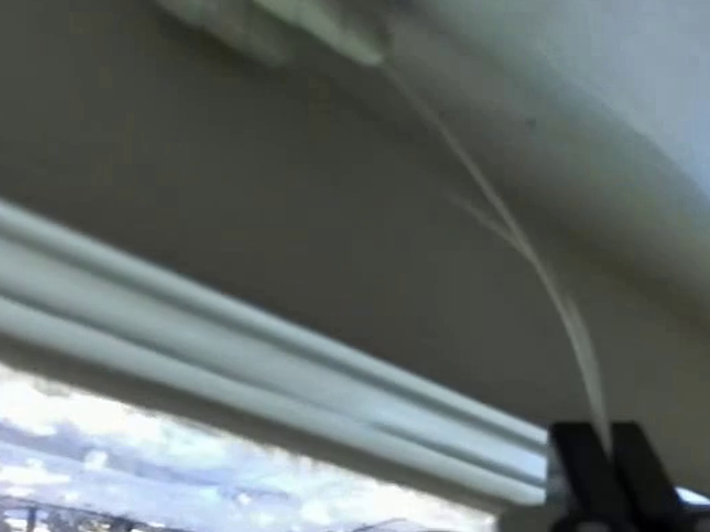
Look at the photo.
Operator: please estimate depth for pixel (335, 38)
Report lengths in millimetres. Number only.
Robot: 153
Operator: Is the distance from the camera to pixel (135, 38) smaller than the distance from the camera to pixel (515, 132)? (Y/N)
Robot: Y
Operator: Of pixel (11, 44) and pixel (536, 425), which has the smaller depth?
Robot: pixel (11, 44)
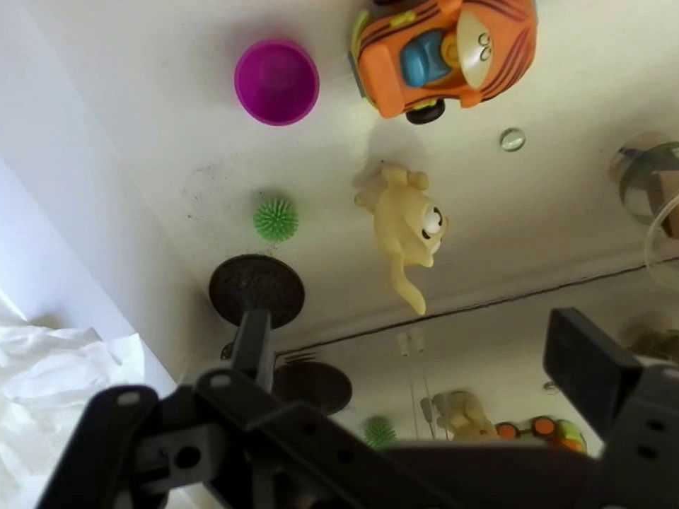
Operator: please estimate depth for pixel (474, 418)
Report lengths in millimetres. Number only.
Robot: 547
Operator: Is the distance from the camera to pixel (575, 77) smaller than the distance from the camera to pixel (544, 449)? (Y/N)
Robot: N
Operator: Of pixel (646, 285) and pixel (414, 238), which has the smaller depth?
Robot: pixel (414, 238)
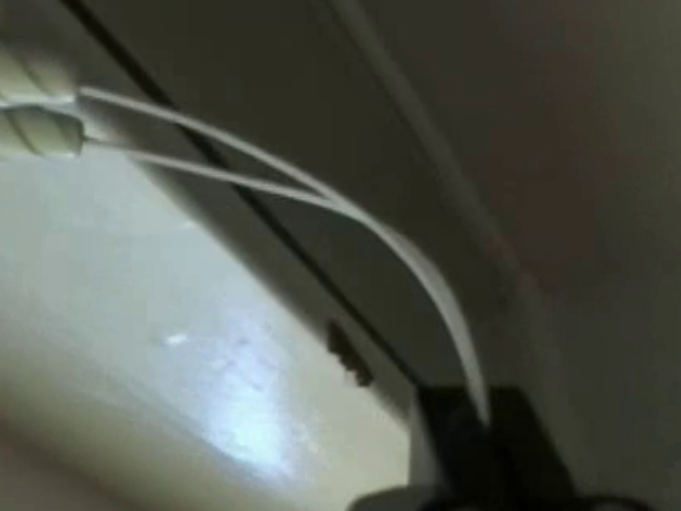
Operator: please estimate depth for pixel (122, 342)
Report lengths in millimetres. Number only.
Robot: 263
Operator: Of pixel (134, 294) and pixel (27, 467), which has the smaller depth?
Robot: pixel (134, 294)
